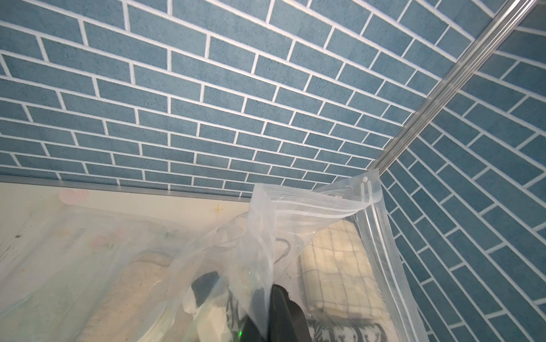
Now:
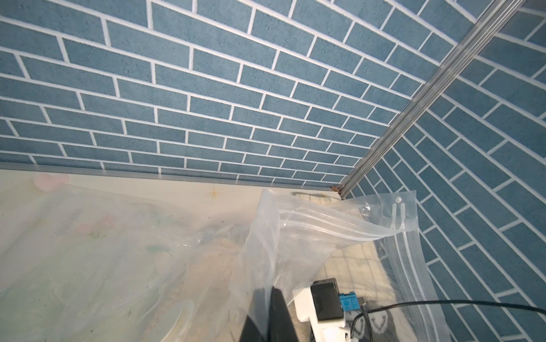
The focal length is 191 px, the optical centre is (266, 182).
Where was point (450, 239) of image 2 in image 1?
[442, 260]
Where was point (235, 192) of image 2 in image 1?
[238, 208]
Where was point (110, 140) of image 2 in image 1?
[127, 159]
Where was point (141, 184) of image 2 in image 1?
[152, 200]
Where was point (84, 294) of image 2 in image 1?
[97, 301]
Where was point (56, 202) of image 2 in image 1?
[76, 215]
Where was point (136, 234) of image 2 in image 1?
[145, 246]
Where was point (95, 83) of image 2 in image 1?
[119, 113]
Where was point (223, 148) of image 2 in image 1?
[228, 168]
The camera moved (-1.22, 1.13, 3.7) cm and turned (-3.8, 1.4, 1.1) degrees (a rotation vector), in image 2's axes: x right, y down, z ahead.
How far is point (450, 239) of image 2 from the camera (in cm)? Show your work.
In image 1: (442, 260)
Lens distortion: small, but non-square pixels can throw off triangulation
Estimated depth ≈ 44.6 cm
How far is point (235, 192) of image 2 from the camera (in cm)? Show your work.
In image 1: (238, 208)
Lens distortion: small
Corrected for the turn = (238, 208) rotated by (3.8, -1.4, -1.1) degrees = (234, 196)
Shift in y = 196 − 192 = 4 px, too small to triangulate
Estimated depth ≈ 54.4 cm
